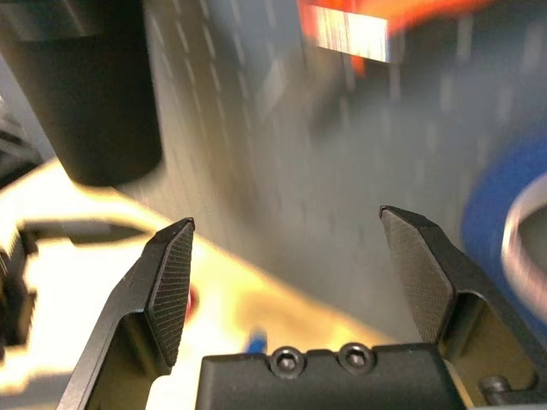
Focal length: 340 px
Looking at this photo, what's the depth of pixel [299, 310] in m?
0.369 m
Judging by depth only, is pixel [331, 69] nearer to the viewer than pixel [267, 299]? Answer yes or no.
yes
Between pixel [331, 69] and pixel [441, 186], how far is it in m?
0.104 m
